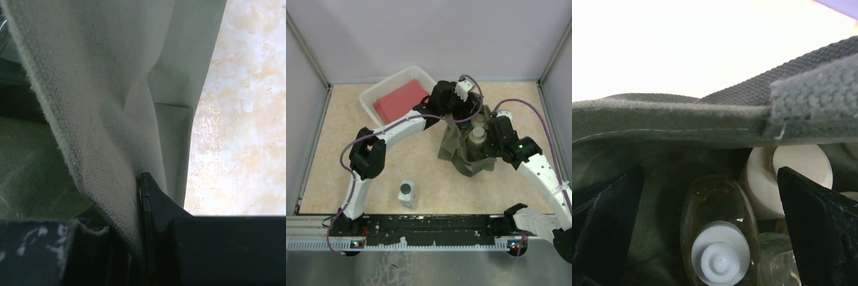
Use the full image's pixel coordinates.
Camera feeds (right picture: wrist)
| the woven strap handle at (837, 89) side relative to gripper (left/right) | right |
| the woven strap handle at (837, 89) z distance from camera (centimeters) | 7 |
